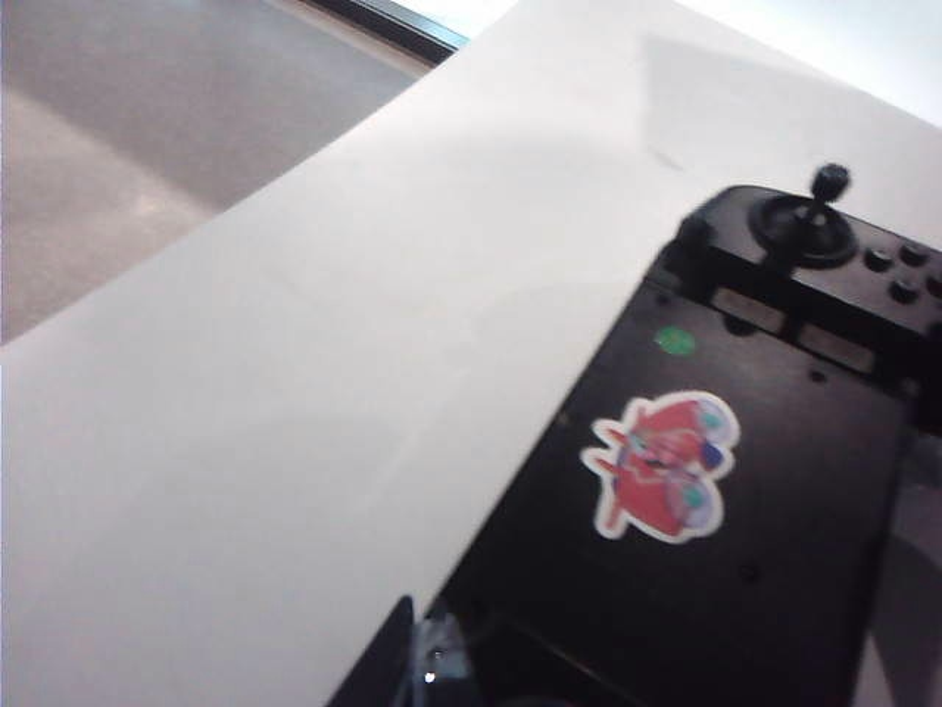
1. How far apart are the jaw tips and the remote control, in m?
0.084 m
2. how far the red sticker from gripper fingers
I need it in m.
0.087 m
